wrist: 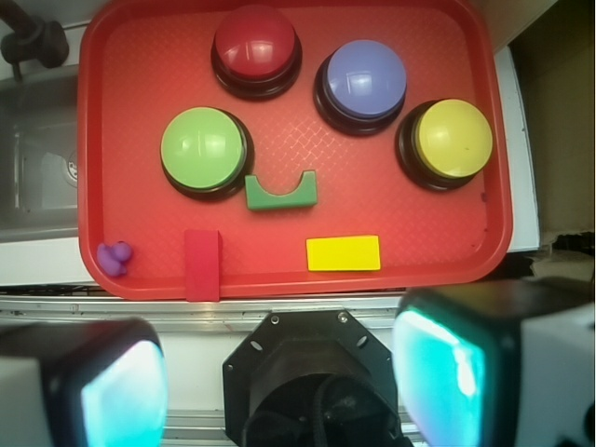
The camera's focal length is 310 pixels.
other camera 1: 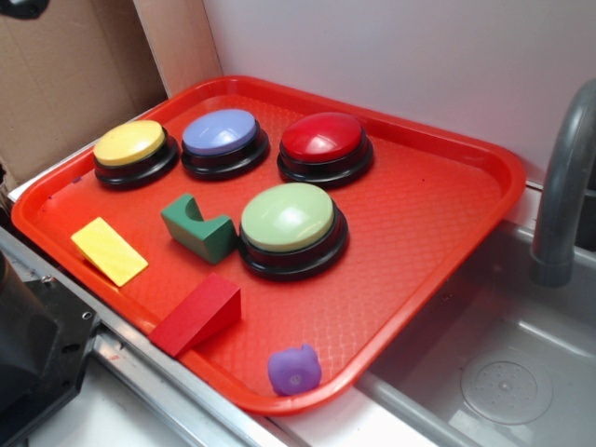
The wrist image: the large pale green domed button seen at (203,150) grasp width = 2.9 inches
